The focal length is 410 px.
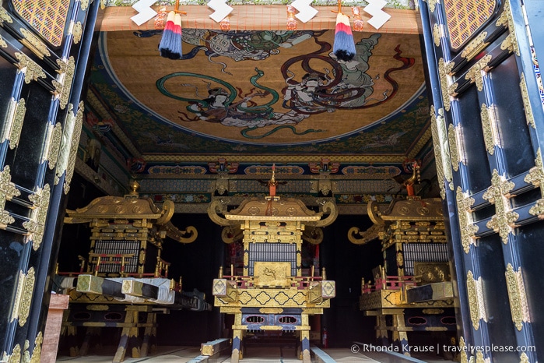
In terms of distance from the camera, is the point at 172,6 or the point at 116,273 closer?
the point at 172,6

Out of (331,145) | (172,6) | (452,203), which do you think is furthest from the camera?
(331,145)

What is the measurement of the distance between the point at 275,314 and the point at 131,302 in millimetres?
1858

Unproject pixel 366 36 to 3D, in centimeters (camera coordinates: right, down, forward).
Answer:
(121, -187, 529)

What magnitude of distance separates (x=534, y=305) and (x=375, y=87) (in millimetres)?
4653

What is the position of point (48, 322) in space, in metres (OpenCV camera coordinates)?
(-1.84, 1.16, 3.38)

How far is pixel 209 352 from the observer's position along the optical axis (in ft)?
13.6

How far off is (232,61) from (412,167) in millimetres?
4893

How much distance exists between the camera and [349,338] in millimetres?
8258

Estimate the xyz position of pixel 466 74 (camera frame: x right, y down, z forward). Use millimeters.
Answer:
(1520, -836, 3205)

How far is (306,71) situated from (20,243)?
447 centimetres

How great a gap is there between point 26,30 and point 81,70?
619mm

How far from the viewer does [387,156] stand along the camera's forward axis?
9117 mm

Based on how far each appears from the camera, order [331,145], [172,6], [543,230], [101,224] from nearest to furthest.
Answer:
[543,230] → [172,6] → [101,224] → [331,145]

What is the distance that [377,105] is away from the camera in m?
7.13

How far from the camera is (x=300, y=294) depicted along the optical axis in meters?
5.40

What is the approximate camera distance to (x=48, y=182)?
317 cm

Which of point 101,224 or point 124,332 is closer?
point 124,332

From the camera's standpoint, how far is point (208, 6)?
3.92m

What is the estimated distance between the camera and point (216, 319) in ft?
27.7

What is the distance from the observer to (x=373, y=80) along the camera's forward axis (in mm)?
6352

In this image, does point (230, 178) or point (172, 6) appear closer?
point (172, 6)

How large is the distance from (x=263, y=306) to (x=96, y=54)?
13.4ft
